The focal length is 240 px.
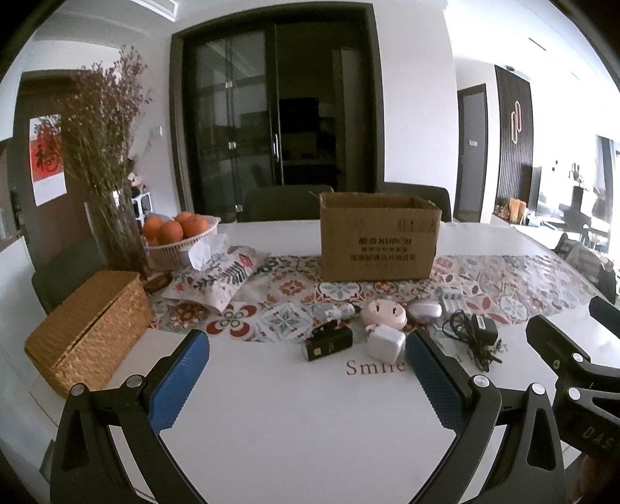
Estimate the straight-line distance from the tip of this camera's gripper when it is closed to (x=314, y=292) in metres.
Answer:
0.32

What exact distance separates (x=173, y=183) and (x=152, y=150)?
360mm

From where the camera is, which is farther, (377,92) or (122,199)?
(377,92)

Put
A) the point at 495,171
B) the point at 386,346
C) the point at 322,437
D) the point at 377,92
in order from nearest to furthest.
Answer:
1. the point at 322,437
2. the point at 386,346
3. the point at 377,92
4. the point at 495,171

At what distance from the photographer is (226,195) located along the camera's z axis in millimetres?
1758

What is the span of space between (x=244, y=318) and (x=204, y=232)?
0.29 meters

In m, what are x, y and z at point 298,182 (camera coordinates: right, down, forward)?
(-0.067, -0.630, 1.776)

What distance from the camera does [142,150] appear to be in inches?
57.36

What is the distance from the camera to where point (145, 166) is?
151.8 centimetres

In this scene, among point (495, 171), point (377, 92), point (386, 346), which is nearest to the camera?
point (386, 346)

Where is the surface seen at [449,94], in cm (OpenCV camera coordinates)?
(101.5, -121.5, 115.3)

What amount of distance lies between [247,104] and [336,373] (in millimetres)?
1784

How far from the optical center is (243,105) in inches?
55.76

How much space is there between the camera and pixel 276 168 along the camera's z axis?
1622 mm

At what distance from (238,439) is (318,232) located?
0.61m

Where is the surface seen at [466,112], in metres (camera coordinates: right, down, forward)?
(2.452, -2.332, 2.509)

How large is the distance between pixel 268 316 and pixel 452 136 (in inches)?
69.36

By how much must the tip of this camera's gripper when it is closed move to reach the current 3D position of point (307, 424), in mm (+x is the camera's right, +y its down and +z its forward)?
(1, 142, 89)

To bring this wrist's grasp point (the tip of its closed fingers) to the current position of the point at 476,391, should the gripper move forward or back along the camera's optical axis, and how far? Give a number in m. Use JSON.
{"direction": "back", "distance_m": 0.074}

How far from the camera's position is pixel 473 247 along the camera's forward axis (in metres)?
0.59

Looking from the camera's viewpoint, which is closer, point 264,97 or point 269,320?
point 269,320

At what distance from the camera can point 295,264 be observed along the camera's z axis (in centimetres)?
55.0

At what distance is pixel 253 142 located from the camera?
1.55 meters

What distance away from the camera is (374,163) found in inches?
59.23

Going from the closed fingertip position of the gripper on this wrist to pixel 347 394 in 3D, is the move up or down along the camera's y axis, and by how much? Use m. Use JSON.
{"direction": "down", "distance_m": 0.121}

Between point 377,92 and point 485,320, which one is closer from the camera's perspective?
point 485,320

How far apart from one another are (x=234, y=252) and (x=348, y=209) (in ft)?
0.80
